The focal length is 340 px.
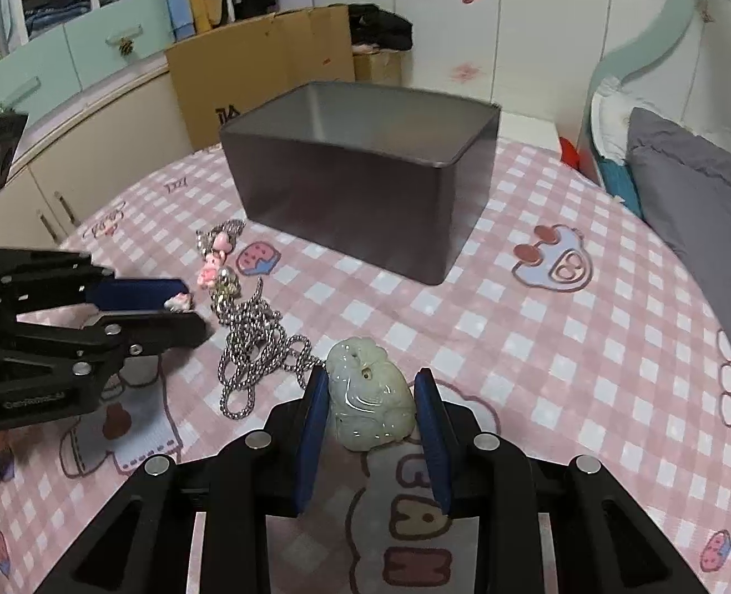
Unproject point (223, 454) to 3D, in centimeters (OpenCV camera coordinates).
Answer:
(-3.4, 3.7, 7.1)

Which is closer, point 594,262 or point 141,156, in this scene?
point 594,262

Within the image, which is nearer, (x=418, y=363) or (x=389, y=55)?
(x=418, y=363)

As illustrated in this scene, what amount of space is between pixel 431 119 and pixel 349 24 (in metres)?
0.997

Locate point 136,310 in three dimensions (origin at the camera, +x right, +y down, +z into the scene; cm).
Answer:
(-12.2, 0.7, 15.5)

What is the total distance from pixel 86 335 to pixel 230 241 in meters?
0.115

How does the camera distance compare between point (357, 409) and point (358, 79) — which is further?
point (358, 79)

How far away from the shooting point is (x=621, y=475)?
0.315ft

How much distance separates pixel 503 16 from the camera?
0.827 metres

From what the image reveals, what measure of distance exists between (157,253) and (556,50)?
132.5 centimetres

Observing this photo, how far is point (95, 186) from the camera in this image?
26.42 inches

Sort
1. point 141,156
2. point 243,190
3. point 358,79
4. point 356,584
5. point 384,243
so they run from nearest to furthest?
point 356,584 < point 384,243 < point 243,190 < point 141,156 < point 358,79

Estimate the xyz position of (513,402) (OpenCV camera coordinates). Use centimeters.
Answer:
(6.0, 4.3, 12.6)

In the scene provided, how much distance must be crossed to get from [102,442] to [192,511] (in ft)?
0.338

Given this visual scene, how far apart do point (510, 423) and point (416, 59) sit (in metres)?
1.371

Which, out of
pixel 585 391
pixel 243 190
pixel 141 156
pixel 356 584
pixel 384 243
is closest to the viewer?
pixel 356 584

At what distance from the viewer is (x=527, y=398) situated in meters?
0.126

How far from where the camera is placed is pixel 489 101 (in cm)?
110.6

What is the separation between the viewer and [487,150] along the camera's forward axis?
16.1 centimetres

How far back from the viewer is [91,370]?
0.089 m

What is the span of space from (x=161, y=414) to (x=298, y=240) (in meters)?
0.124

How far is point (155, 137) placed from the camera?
791 mm

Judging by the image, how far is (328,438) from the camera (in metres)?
0.123
